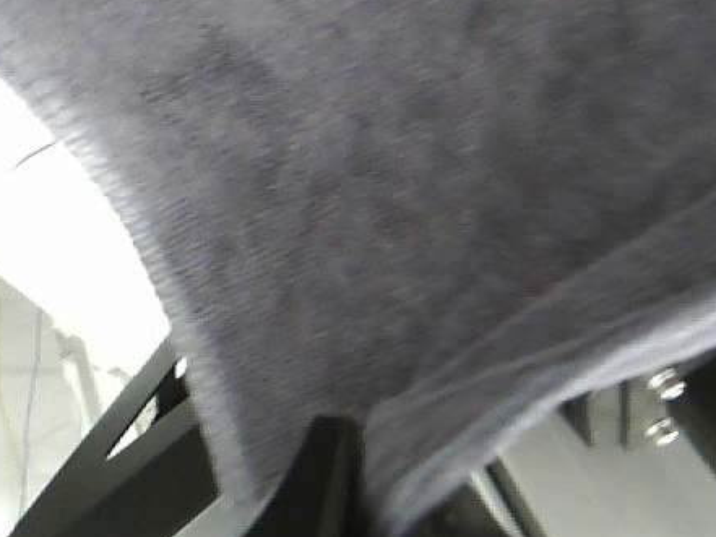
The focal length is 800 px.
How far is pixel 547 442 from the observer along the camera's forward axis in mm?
349

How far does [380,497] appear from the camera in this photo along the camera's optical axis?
9.7cm

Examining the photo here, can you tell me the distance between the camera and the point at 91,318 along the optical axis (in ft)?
1.525

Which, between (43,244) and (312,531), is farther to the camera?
(43,244)

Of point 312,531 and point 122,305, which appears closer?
point 312,531

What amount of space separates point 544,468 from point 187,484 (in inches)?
6.36

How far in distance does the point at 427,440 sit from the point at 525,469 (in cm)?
26.0

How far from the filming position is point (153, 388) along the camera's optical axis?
294 millimetres

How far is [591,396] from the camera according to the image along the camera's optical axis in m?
0.229

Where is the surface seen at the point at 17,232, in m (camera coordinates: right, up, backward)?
(-0.165, 0.017, -0.391)

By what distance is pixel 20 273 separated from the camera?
419 mm

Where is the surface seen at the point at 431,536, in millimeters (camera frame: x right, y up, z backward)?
(8, -28, -84)

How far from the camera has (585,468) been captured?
0.340 meters

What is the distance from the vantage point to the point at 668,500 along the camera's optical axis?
0.324 metres

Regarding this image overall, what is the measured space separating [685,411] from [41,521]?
0.202 metres

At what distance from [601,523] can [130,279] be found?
0.898ft

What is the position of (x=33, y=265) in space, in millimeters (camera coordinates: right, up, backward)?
(-167, 2, -415)

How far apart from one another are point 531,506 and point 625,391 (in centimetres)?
13.2

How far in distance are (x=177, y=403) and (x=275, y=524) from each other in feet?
0.700

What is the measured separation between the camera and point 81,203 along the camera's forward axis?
0.389m
